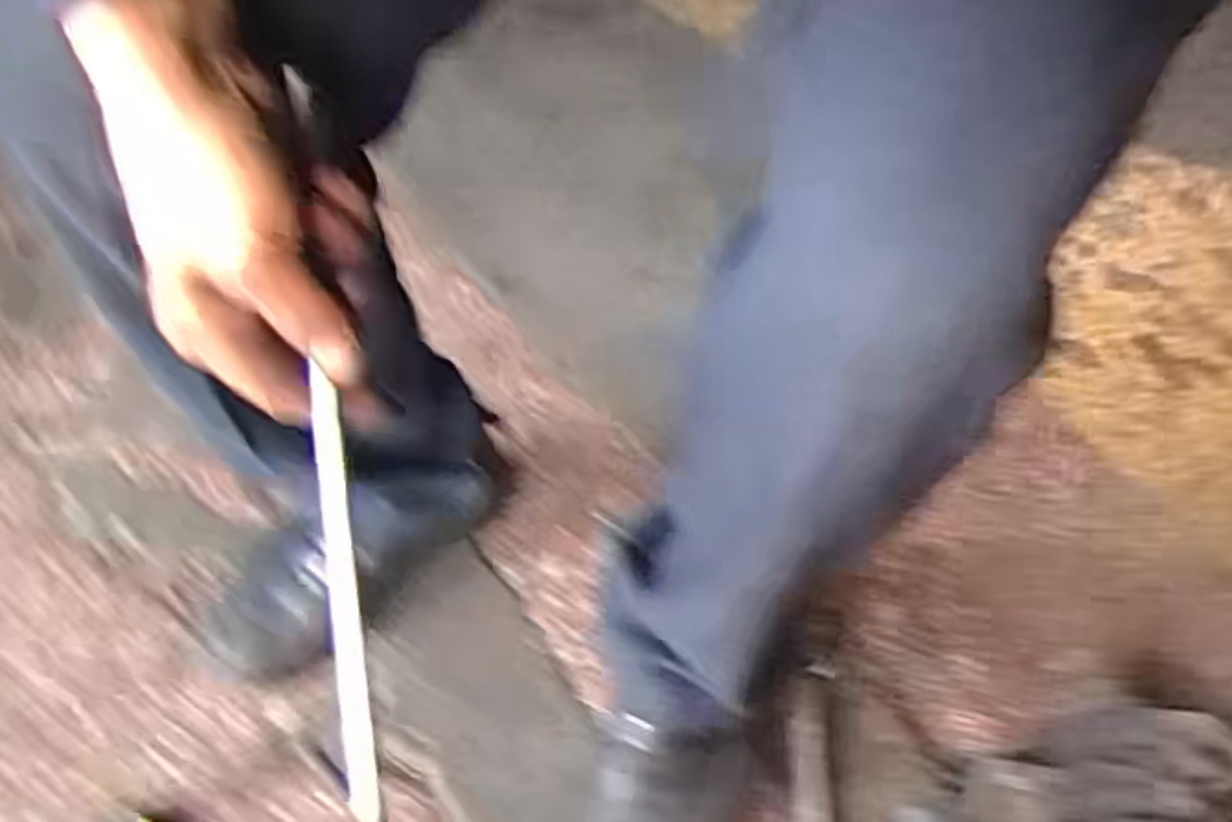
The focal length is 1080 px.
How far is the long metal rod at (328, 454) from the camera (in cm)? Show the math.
Edges: (285, 71), (366, 821)
True size ~ 29.6 cm
Apparent size = sqrt((366 - 285)**2 + (821 - 71)**2) = 754 px
Depth = focal length * true size / apparent size = 1080 * 29.6 / 754 = 42.4 cm
